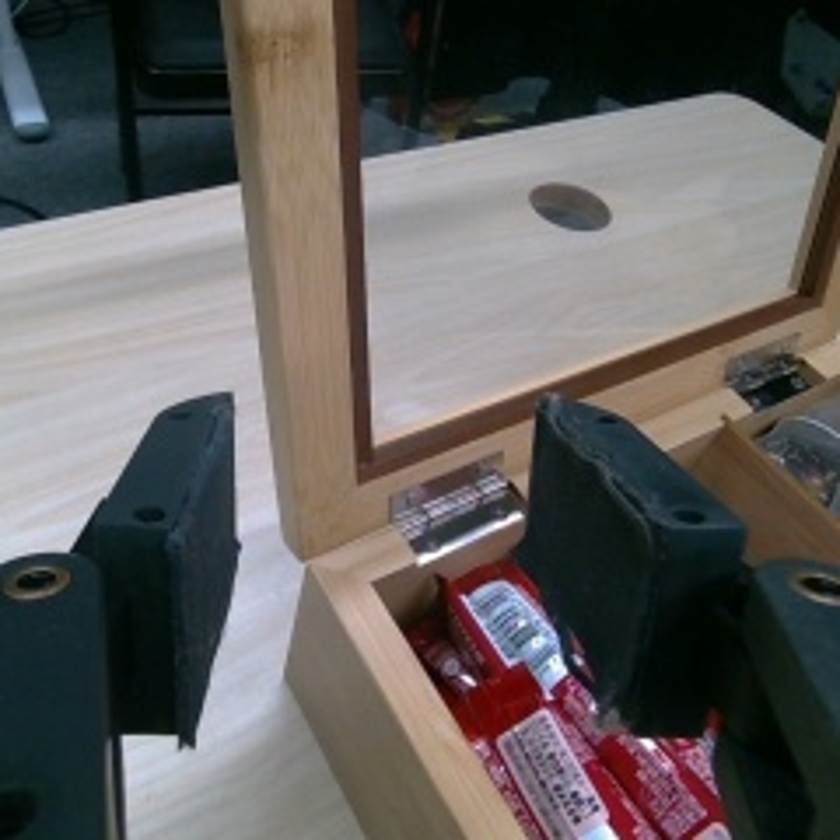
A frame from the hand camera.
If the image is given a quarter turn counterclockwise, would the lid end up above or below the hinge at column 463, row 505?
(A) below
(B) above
B
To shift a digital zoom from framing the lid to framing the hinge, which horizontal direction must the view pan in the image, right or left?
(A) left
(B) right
A
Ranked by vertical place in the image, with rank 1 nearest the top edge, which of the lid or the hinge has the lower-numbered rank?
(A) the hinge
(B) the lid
B
